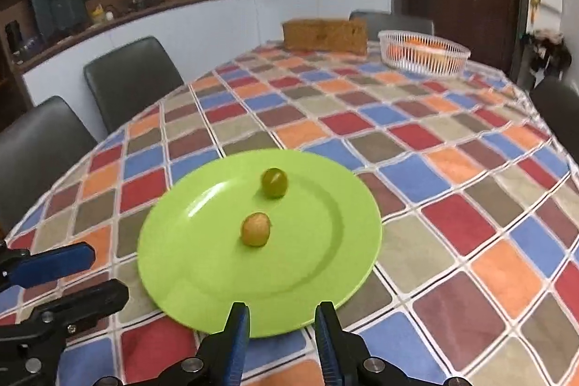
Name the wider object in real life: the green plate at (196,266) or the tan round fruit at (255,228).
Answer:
the green plate
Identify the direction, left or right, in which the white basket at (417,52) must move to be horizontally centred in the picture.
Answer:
left
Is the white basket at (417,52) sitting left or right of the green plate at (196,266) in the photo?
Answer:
right
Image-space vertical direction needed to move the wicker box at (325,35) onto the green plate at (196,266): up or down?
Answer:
down
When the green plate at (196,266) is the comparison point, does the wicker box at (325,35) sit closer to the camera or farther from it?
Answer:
farther
